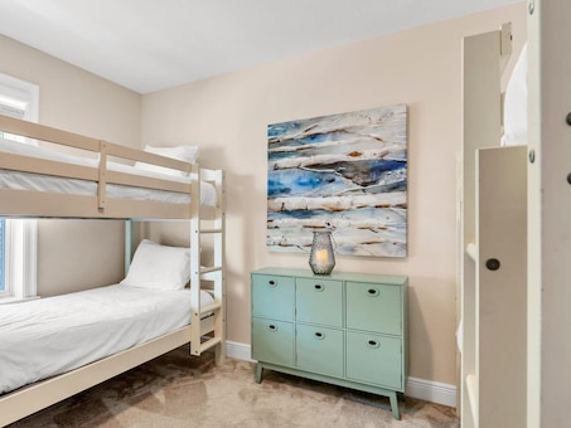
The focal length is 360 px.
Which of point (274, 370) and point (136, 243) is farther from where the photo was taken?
point (136, 243)

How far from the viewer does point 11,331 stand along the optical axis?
4.81ft

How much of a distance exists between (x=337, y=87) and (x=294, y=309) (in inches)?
61.6

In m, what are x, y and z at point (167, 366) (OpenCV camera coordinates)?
(-0.90, 1.16, 2.56)

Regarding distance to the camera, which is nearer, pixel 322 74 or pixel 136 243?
pixel 322 74

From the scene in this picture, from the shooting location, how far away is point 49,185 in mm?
1529

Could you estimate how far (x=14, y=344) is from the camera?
1360 mm

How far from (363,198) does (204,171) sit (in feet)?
4.06

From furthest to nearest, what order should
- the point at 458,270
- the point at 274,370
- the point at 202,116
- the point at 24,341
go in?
the point at 202,116
the point at 274,370
the point at 458,270
the point at 24,341

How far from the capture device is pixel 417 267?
7.67 feet

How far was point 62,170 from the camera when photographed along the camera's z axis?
156 centimetres

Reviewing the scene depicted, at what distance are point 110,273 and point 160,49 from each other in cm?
190

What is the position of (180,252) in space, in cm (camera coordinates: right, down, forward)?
(-86, 32, 282)

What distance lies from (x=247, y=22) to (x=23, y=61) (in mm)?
1612

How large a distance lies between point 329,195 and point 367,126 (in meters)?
0.52

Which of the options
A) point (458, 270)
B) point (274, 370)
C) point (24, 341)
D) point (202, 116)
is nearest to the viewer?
point (24, 341)

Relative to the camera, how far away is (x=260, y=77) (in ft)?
9.32

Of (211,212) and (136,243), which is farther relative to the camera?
(136,243)

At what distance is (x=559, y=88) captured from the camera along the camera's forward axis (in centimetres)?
39

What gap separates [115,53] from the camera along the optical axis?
8.44 feet

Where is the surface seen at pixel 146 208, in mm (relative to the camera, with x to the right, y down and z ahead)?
(-824, -31, 2031)

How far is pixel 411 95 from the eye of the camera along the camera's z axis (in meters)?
2.40

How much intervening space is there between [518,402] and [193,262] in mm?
2150
